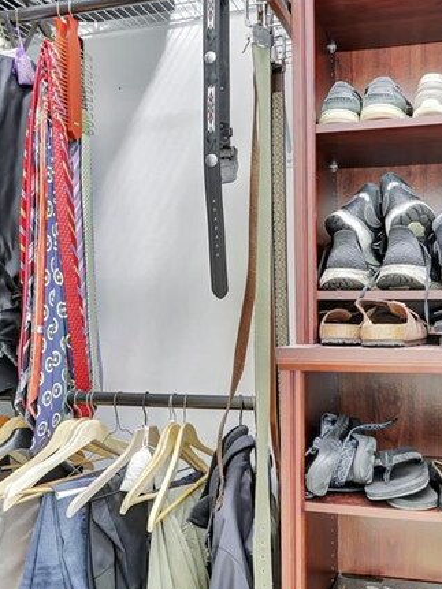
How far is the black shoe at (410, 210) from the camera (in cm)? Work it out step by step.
Edges: (388, 174), (388, 238)
True span across the line of sight: about 12.7 cm
Span in pixels = 238 - 174 = 64 px
Focal length: about 630 px
Distance from the camera = focal length * true span / span in pixels = 630 * 12.7 / 64 = 125.0 cm
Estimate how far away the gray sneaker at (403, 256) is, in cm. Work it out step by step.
Edges: (402, 224), (402, 290)
True span across the line of sight: about 12.2 cm
Span in pixels = 290 - 224 = 66 px
Distance from the camera = focal length * true span / span in pixels = 630 * 12.2 / 66 = 116.5 cm
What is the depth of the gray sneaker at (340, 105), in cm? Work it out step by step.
Edges: (340, 80), (340, 124)
True span across the line of sight: about 8.6 cm
Span in pixels = 124 - 80 = 44 px
Distance from the camera = focal length * true span / span in pixels = 630 * 8.6 / 44 = 123.1 cm
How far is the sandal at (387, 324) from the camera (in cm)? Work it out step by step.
Edges: (359, 327), (427, 325)
True span across the line of sight: about 11.6 cm
Span in pixels = sqrt((427 - 359)^2 + (327 - 325)^2) = 68 px
Distance from the camera = focal length * true span / span in pixels = 630 * 11.6 / 68 = 107.5 cm
